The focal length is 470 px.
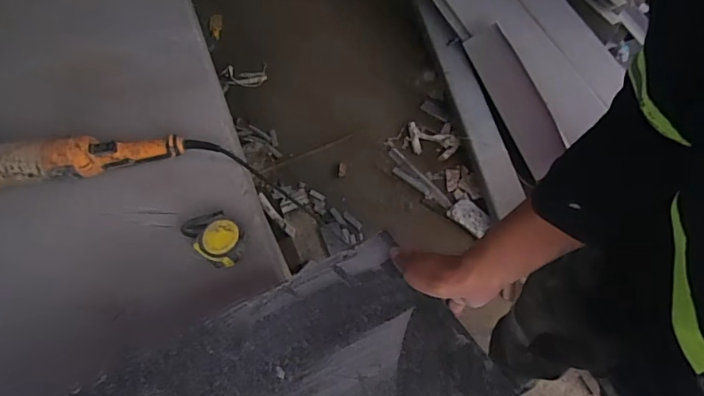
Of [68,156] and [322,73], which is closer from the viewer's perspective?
[68,156]

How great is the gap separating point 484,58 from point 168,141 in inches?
50.50

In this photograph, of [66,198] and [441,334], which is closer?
[441,334]

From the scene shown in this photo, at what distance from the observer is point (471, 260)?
0.505 metres

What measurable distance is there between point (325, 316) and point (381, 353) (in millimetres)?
77

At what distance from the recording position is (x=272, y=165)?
1.638 metres

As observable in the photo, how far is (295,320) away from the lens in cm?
54.4

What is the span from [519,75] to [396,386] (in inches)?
53.69

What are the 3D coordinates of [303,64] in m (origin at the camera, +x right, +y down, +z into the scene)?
(-0.195, -0.534, 1.893)

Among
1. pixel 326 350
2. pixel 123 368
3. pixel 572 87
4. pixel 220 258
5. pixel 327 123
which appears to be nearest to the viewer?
pixel 123 368

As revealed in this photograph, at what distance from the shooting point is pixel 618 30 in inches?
62.82

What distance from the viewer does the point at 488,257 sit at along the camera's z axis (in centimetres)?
49.2

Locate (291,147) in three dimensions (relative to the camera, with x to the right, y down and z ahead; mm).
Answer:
(-225, -186, 1753)

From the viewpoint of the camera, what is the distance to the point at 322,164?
1650mm

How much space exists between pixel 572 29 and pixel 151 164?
1.471 meters

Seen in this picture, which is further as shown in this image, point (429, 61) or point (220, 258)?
point (429, 61)

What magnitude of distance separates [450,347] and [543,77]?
4.344 ft

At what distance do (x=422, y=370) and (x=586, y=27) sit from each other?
4.869 ft

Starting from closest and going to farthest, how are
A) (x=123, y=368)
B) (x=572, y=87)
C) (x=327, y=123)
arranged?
(x=123, y=368) < (x=572, y=87) < (x=327, y=123)

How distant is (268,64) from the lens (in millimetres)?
1862

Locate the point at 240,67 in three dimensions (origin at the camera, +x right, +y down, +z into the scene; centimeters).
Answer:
(-44.5, -51.8, 189.0)

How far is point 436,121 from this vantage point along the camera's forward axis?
1714mm

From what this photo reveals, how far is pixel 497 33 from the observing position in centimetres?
167.1
